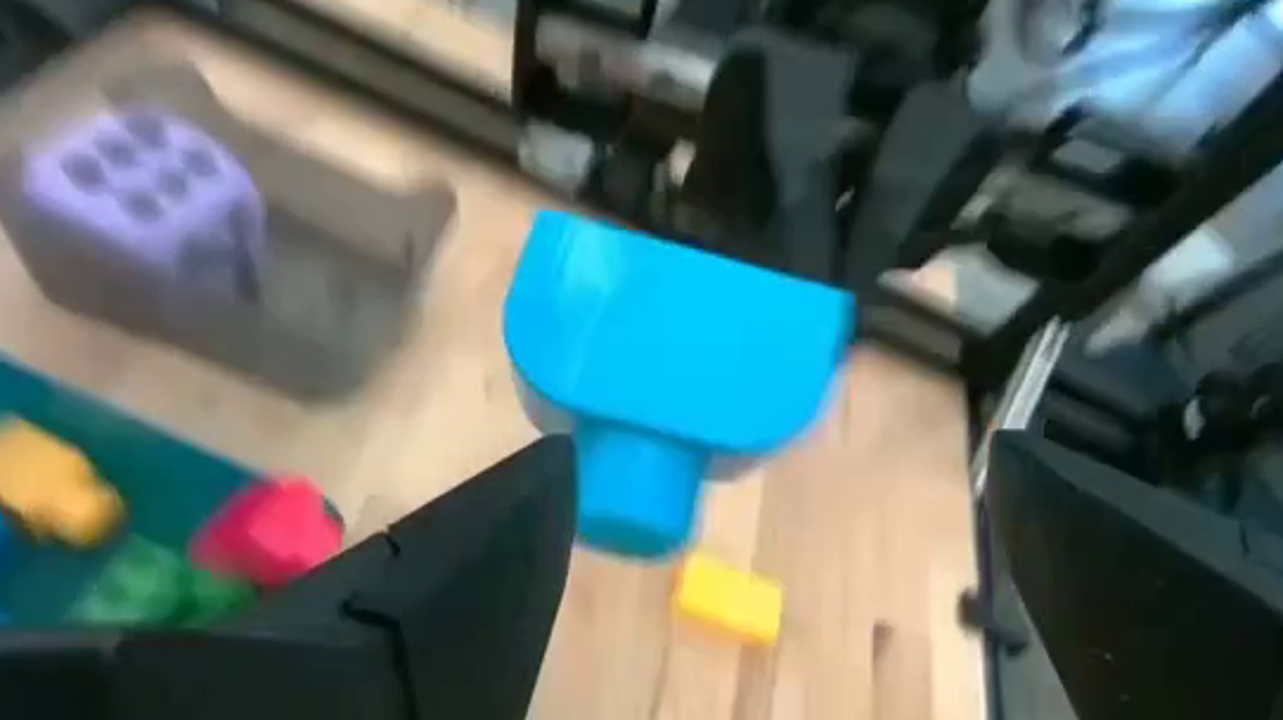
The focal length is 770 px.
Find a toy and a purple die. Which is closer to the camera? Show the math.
Toy: pixel (727, 598), depth ≈ 45.3 cm
Purple die: pixel (138, 181), depth ≈ 37.9 cm
Comparison: 37.9 < 45.3
Answer: purple die
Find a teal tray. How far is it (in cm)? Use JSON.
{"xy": [173, 479], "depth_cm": 35.3}
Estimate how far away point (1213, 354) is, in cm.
136.9
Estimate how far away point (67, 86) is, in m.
0.482
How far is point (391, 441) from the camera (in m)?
0.443
